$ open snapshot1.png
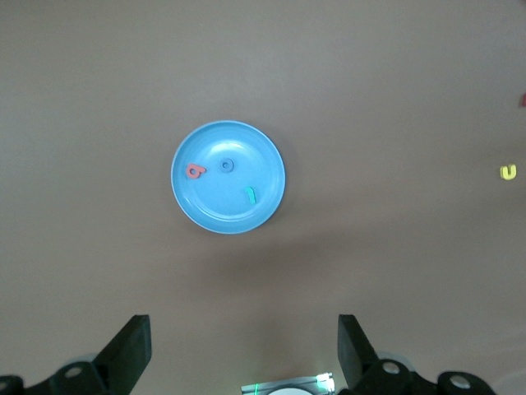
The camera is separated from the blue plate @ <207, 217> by 57.7 cm.
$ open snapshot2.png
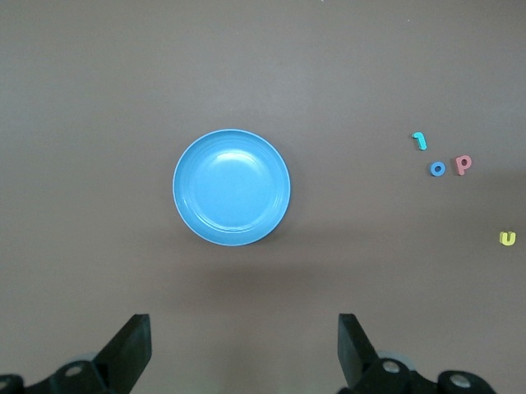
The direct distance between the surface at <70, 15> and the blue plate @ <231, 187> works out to 38.8 cm.
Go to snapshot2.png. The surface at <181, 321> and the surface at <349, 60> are 55.3 cm apart.
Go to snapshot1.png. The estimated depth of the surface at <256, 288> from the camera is 61.8 cm.
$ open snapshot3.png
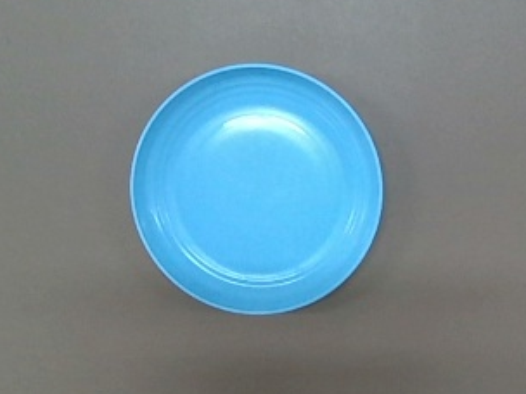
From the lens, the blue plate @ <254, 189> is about 54.7 cm away.
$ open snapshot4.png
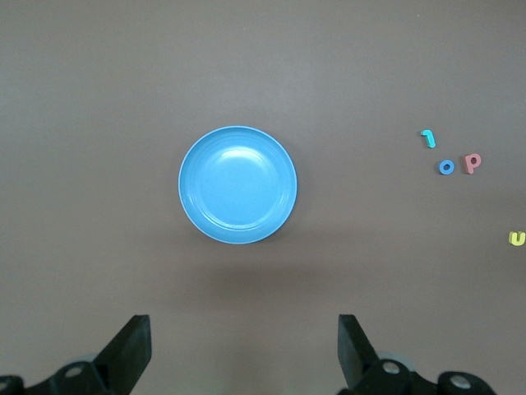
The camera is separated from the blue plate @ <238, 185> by 54.8 cm.
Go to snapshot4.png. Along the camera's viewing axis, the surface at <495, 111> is 53.3 cm out.
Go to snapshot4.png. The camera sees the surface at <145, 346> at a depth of 14.5 cm.
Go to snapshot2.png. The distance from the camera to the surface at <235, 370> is 60.7 cm.
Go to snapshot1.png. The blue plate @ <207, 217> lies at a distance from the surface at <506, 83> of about 57.1 cm.
